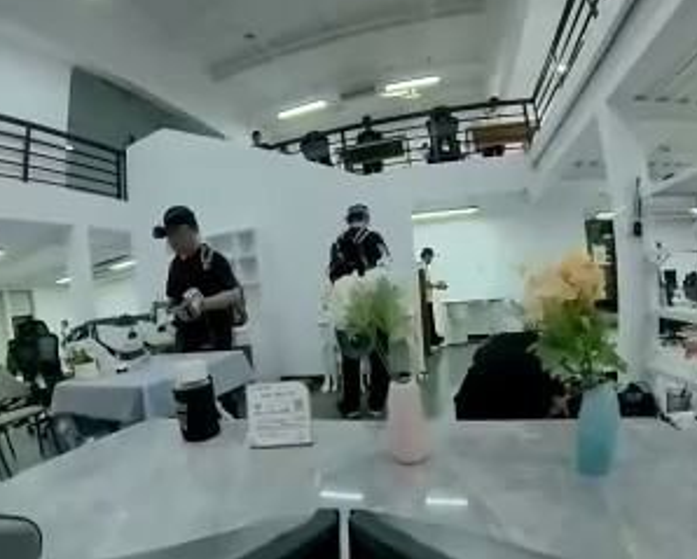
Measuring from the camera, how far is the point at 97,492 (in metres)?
0.425

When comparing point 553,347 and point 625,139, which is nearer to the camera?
point 553,347

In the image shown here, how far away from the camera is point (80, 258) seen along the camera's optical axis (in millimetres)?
3854

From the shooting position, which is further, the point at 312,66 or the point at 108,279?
the point at 312,66

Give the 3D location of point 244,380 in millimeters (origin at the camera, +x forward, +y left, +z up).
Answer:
(1813, 568, -536)

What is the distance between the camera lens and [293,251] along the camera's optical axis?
3944mm

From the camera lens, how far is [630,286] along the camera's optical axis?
2.330 meters

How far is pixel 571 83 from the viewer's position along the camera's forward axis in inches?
112.84

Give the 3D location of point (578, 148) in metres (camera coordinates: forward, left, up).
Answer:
(3.562, -2.555, 1.546)

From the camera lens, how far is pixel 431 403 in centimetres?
288.0

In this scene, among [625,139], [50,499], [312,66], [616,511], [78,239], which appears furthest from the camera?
[312,66]

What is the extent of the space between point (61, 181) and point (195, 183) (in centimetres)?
186.2

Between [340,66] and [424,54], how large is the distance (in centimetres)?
149.9

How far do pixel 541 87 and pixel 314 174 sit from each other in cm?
341.0

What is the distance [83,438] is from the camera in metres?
1.399

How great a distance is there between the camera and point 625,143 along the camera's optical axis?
240.7cm

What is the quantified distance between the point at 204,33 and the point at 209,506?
7.008 metres

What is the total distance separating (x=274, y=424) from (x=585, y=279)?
544 millimetres

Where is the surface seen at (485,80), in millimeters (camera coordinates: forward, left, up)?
(5823, -2382, 3577)

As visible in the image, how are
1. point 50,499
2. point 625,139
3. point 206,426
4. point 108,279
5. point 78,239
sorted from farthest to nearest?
point 108,279, point 78,239, point 625,139, point 206,426, point 50,499

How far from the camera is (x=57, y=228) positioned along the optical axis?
370.0cm

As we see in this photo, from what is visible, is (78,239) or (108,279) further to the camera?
(108,279)

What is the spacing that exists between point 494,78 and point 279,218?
4791mm
